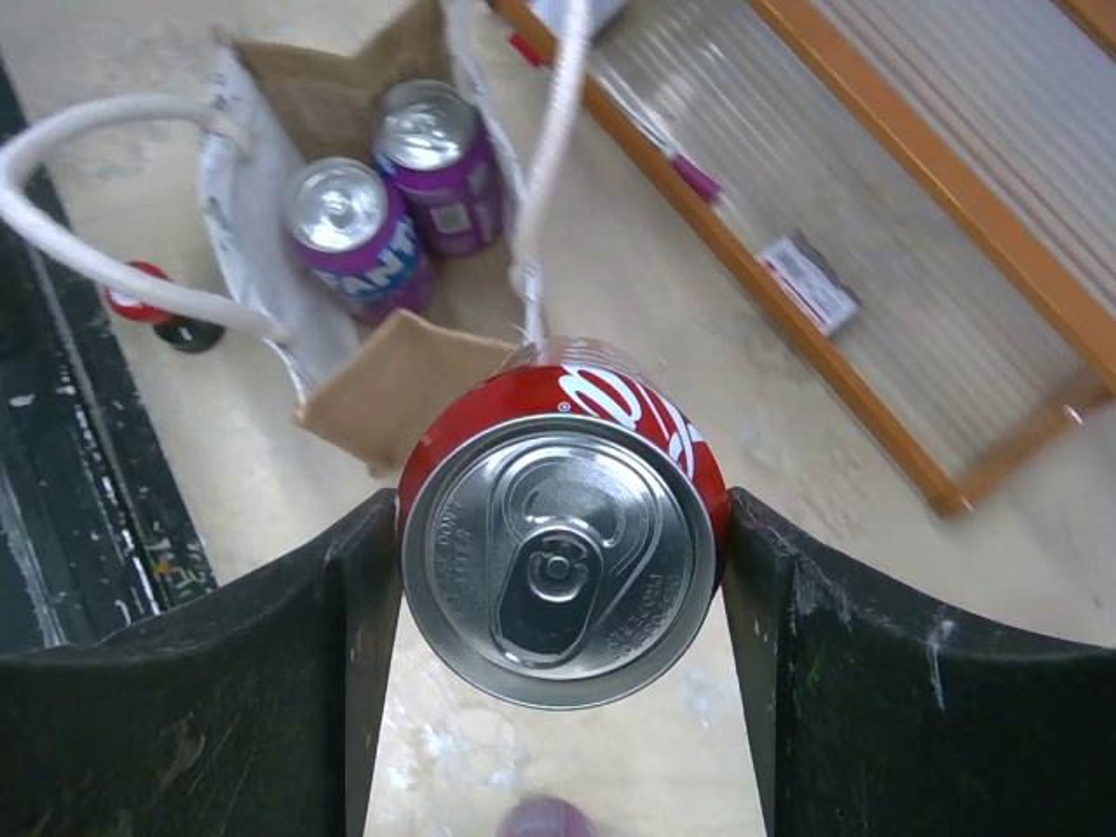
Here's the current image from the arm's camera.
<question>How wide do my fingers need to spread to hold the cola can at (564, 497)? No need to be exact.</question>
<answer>6 centimeters</answer>
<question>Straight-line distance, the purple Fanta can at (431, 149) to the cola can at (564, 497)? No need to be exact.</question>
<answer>31 centimeters</answer>
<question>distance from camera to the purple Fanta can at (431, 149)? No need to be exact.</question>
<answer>37 centimeters</answer>
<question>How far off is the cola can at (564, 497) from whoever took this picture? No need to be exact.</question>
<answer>11 centimeters</answer>
